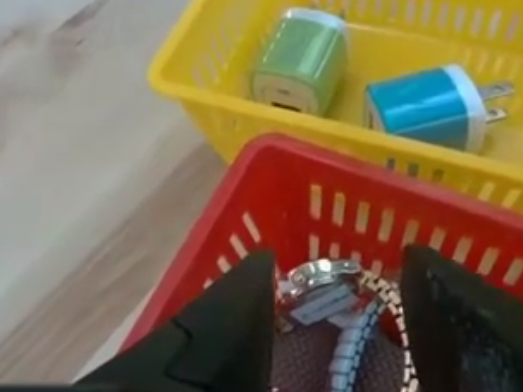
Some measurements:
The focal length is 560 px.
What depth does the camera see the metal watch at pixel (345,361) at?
5.5 in
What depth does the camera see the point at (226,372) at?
2.5 in
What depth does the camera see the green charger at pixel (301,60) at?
7.9 in
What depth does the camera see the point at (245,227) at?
6.0 in
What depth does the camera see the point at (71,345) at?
7.5 in
